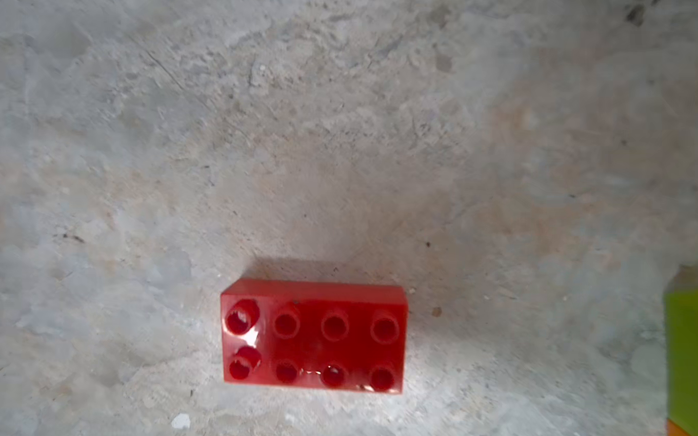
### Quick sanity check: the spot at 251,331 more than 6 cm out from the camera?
Yes.

